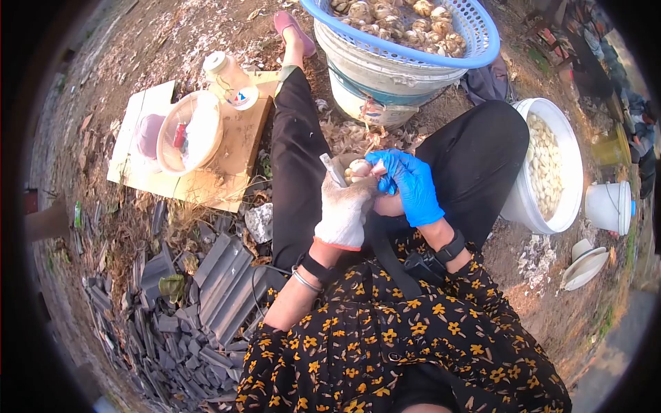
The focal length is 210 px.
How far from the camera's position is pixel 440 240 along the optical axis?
284 millimetres

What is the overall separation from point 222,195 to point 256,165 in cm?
14.4

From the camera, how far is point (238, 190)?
22.21 inches

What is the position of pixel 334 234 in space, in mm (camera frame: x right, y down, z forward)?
(-19, 36, 296)

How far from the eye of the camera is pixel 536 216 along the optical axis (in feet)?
0.948

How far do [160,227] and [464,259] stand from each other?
3.146 feet

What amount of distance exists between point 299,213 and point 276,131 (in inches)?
7.85

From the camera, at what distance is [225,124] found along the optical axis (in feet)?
1.968

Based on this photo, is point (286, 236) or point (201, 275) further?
point (201, 275)

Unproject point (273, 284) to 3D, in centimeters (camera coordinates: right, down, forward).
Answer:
(-15.0, 15.1, 38.4)

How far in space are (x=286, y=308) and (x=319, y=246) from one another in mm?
117

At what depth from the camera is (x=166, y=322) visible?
18.21 inches

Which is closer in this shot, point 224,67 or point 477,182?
point 477,182

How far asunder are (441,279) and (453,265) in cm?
3.4

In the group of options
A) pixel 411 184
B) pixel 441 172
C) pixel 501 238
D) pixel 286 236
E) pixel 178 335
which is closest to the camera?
pixel 411 184

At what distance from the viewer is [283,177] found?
43.8cm

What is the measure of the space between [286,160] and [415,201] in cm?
29.3

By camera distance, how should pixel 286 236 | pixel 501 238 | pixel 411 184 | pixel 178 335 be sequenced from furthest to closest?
pixel 501 238
pixel 178 335
pixel 286 236
pixel 411 184

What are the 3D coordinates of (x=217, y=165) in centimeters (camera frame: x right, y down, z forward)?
(-43.4, -14.3, 59.2)

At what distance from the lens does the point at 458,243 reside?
28.0 cm

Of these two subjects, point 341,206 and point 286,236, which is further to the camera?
point 286,236

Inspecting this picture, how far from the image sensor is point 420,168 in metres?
0.281

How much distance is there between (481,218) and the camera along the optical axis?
0.306 meters
